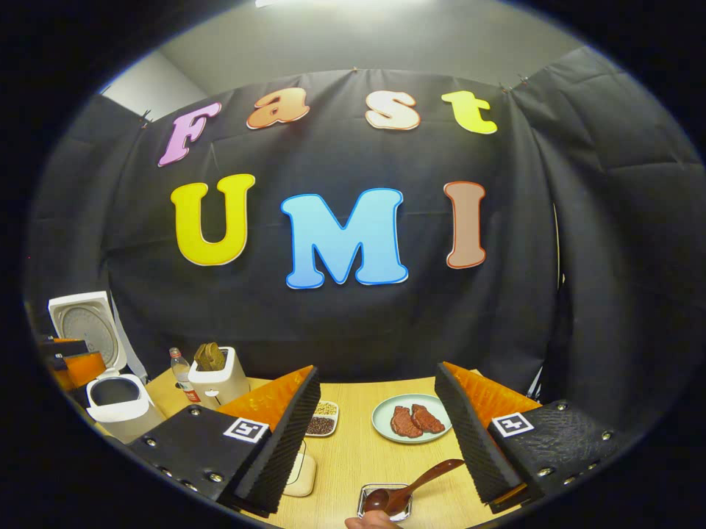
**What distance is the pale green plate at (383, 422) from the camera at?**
About 44.3 cm

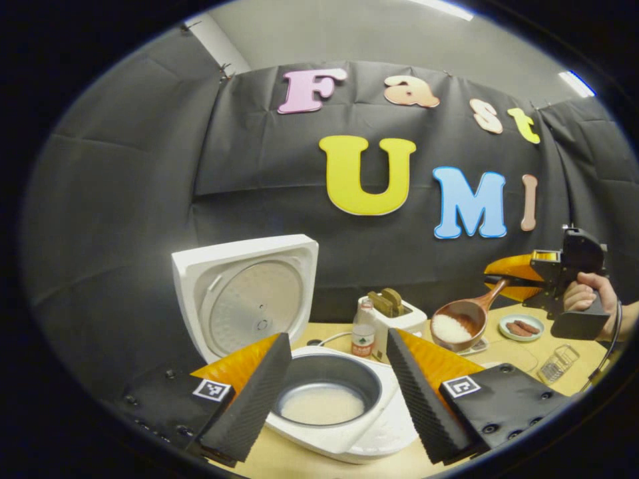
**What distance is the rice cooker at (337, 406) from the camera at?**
About 31.5 cm

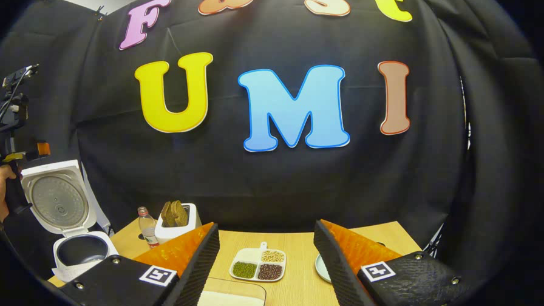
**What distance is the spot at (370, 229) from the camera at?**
About 60.7 cm

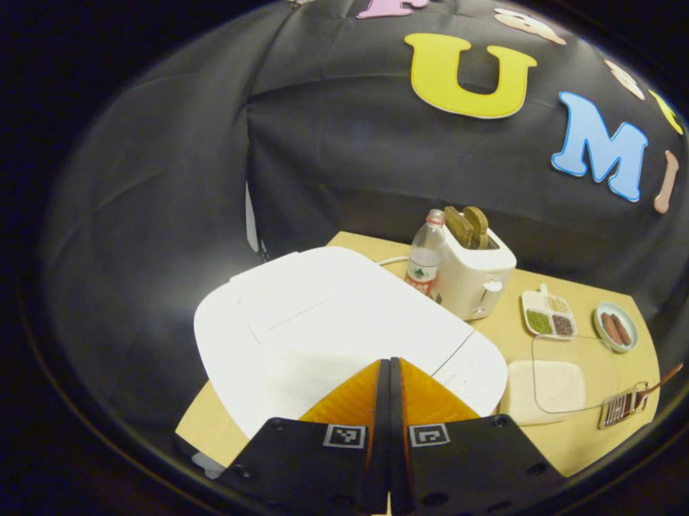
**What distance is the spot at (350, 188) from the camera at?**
About 65.3 cm

